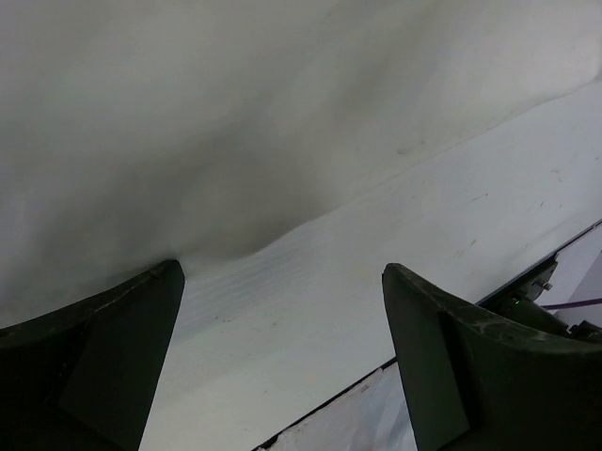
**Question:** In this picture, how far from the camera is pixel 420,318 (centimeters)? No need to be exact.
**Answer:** Roughly 10 centimeters from the viewpoint.

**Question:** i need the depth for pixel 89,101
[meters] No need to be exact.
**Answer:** Close to 0.10 meters.

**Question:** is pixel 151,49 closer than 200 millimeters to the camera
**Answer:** yes

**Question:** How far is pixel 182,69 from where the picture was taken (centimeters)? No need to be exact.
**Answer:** 11 centimeters, roughly.

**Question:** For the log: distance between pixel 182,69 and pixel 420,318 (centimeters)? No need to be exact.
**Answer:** That's roughly 10 centimeters.

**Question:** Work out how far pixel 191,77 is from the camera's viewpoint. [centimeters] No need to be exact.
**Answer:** Roughly 11 centimeters from the viewpoint.

